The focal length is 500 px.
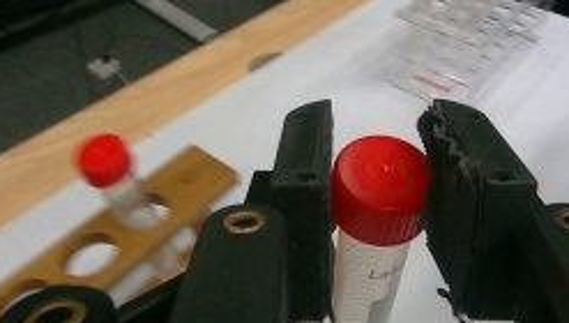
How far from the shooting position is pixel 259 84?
0.456 m

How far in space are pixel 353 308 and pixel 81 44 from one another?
1758 mm

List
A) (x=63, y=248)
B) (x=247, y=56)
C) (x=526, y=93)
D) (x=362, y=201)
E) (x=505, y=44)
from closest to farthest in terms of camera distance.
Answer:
(x=362, y=201) < (x=63, y=248) < (x=526, y=93) < (x=505, y=44) < (x=247, y=56)

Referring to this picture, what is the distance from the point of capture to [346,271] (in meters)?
0.102

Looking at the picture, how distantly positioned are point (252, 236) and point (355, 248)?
0.031 meters

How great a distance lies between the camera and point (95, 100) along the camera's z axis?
146.7cm

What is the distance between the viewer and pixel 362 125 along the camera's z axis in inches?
15.97

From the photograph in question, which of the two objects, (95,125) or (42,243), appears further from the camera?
(95,125)

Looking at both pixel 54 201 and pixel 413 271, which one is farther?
pixel 54 201

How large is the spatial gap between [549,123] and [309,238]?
381mm

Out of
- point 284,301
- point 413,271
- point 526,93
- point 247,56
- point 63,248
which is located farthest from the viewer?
point 247,56

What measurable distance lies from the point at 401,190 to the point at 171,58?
5.193ft

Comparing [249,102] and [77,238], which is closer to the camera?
[77,238]

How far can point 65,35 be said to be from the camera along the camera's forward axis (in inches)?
68.07

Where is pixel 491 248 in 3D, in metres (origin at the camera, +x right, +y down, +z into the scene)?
(0.031, 0.013, 0.073)

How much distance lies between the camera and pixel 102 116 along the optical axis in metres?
0.467

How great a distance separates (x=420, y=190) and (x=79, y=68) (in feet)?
5.466

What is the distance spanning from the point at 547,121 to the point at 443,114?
35.4 cm

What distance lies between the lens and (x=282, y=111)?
1.398ft

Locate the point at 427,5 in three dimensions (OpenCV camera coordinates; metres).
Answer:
(0.114, -0.124, 0.382)

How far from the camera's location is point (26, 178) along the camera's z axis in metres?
0.419

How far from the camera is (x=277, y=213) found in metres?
0.073

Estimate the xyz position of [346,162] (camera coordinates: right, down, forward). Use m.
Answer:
(0.011, 0.000, 0.088)
